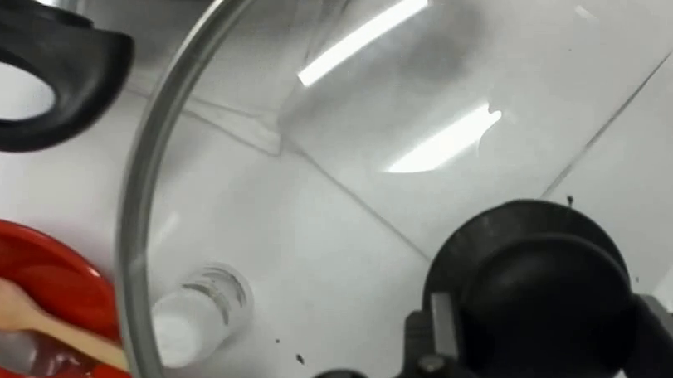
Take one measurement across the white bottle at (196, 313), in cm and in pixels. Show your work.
True span: about 3.6 cm
Opposite edges: (176, 287), (221, 345)
Span in the image = sqrt((221 - 176)^2 + (345 - 287)^2) = 73 px
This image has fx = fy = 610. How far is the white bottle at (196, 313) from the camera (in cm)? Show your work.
Distance = focal length * true span / span in the image = 610 * 3.6 / 73 = 30.1 cm
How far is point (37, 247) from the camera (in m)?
0.33
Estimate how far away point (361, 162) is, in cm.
33.9
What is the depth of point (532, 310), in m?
0.16
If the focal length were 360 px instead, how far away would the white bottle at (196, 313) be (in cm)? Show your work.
Distance = focal length * true span / span in the image = 360 * 3.6 / 73 = 17.8 cm
